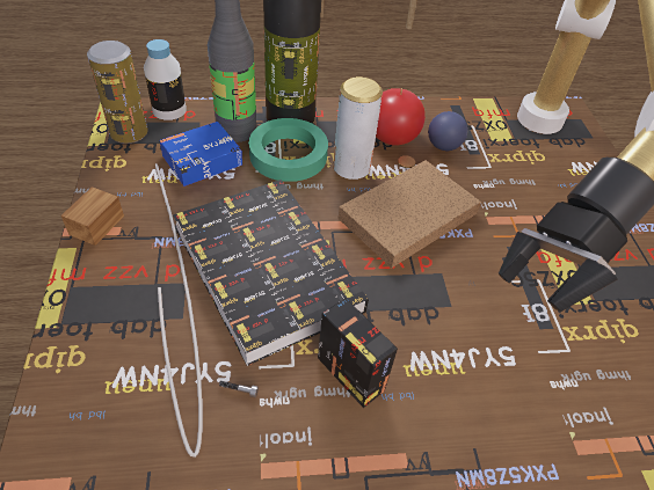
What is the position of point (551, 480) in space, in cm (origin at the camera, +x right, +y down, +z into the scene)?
(20.9, 22.0, 52.2)

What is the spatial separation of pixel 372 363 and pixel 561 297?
6.66 inches

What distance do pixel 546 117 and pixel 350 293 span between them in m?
0.458

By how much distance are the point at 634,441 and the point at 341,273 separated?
0.339m

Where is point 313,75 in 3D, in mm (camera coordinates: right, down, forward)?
(-19, -240, 789)

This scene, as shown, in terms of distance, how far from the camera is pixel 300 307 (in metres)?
0.600

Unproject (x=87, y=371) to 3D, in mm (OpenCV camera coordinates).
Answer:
(-242, 128, 565)

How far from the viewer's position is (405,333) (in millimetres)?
618

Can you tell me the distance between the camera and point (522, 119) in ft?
2.879

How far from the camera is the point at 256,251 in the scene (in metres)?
0.647

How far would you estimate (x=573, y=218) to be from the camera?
1.639 feet

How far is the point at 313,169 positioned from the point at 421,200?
0.155m

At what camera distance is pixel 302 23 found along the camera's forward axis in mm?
715

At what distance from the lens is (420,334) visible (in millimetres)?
618

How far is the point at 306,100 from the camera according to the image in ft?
2.653

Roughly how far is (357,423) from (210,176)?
394 millimetres

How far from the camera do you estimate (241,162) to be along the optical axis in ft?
2.555

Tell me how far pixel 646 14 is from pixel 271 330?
0.478 metres
